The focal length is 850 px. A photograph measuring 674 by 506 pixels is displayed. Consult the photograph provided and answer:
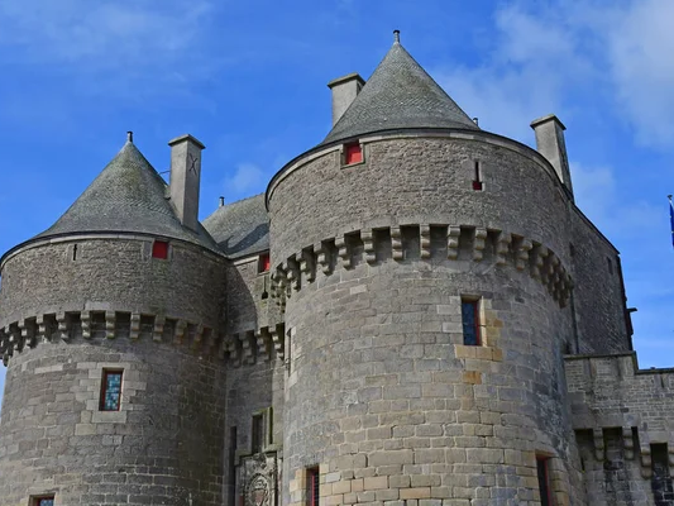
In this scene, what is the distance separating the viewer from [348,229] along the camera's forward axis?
14725mm

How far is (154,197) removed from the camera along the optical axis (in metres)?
20.9

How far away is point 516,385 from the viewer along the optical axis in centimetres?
1392

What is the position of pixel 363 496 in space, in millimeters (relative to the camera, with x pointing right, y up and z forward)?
(411, -3765, 13081)

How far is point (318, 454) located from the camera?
14.0m

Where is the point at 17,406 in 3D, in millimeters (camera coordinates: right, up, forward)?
(-6816, -3274, 18141)

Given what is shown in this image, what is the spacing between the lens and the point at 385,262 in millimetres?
14504

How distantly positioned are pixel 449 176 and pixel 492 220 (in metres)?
1.09

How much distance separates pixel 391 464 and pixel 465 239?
4.06 m

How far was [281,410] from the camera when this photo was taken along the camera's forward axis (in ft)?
59.3

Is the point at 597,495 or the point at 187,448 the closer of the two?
the point at 597,495

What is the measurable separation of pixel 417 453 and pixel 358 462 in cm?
96

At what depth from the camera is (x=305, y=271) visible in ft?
50.7

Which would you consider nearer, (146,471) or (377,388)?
(377,388)

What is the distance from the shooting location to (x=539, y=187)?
1585 centimetres

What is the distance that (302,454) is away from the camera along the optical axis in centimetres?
1433

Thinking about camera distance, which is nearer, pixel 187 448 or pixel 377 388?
pixel 377 388

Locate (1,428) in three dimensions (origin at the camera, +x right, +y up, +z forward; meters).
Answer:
(-7.26, -3.79, 18.44)

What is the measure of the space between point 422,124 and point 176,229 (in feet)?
23.7

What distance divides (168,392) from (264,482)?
9.25 ft

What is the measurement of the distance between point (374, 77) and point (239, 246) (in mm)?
5907
